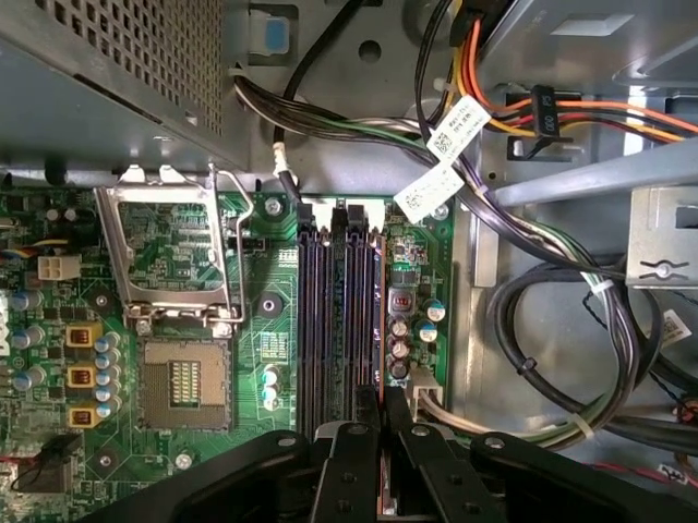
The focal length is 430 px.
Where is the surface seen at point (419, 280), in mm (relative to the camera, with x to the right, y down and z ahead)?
(30, 6, 188)

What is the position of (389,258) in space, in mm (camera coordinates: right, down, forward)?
(17, -3, 187)

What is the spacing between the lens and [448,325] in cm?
19.1

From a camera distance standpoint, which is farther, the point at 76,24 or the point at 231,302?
the point at 231,302

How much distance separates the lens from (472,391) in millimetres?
203

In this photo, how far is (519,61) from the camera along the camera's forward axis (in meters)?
0.151

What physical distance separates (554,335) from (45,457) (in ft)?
0.769

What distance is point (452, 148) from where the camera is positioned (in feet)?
0.507

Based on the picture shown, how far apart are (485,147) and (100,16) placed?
0.151m

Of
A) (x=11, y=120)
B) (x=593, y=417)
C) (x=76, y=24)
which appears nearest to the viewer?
(x=76, y=24)

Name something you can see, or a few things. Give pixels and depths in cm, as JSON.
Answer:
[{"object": "open CPU socket", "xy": [182, 382], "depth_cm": 19.3}, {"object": "ram", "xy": [383, 326], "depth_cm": 18.1}]

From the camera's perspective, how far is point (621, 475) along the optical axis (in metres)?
0.201

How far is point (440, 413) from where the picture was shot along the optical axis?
164 mm

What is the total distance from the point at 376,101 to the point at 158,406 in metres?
0.168

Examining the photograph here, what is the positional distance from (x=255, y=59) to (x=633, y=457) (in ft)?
0.833

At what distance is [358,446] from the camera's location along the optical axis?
0.353ft

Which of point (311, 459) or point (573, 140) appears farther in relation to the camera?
point (573, 140)

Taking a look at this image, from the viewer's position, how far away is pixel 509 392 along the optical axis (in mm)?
203
